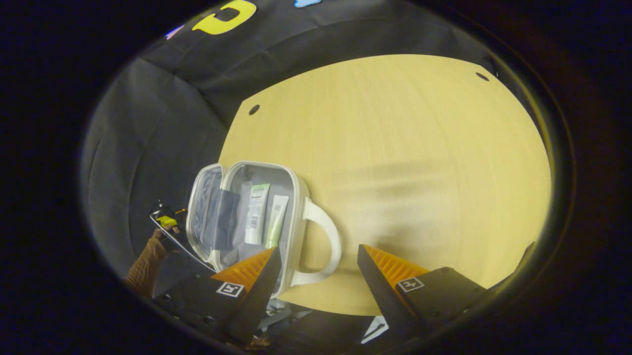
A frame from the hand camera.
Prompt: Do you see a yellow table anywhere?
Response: Yes

